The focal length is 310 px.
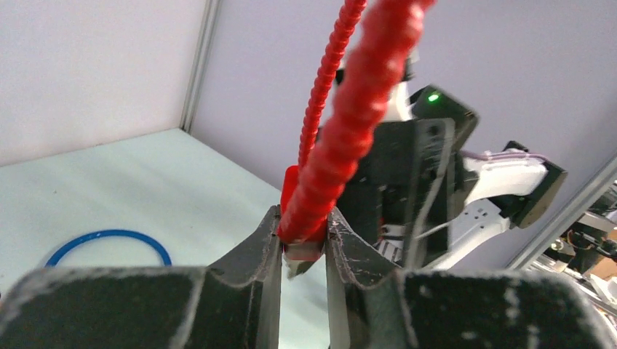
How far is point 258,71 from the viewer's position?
0.888 metres

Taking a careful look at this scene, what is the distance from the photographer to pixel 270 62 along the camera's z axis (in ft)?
2.840

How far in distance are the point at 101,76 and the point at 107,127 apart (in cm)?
13.5

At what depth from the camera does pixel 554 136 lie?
0.659 meters

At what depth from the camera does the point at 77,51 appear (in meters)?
0.628

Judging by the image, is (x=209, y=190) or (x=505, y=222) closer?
(x=505, y=222)

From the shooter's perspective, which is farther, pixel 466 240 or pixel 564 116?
pixel 564 116

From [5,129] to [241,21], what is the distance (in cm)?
58.3

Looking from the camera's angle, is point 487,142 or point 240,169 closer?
point 487,142

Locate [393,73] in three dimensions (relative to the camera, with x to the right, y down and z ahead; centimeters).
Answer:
(1.7, -2.1, 6.5)

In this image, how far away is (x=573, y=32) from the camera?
0.598 m

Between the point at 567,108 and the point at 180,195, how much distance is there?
0.857m

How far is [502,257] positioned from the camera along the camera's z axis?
0.772 m

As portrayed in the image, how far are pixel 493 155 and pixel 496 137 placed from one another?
0.310 meters

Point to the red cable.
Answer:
[348,109]

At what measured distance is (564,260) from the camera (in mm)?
1109

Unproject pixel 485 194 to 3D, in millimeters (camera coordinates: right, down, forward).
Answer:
(233, 26, 414)

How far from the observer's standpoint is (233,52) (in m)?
0.901
